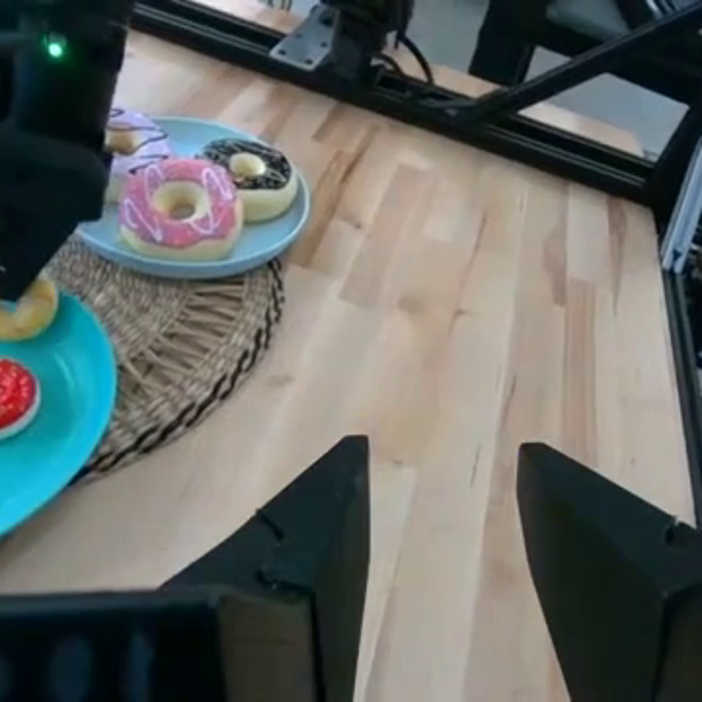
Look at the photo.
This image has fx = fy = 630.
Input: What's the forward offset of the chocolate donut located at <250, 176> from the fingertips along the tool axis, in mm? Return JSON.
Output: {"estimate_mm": 407}
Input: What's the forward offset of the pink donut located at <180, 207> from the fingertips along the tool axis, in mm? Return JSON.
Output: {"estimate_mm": 356}
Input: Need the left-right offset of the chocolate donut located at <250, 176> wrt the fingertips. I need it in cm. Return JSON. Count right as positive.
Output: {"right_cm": -12.3}
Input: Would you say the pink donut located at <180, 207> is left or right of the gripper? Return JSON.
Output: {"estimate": "left"}
